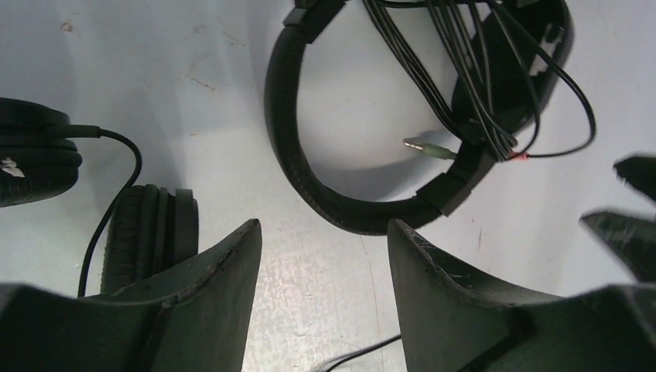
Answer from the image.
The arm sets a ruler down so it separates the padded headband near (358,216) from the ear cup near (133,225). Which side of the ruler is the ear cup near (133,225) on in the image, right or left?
Left.

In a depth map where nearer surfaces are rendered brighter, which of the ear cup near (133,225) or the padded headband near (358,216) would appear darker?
The padded headband.

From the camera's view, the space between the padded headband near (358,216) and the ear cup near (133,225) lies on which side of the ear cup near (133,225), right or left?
Right.

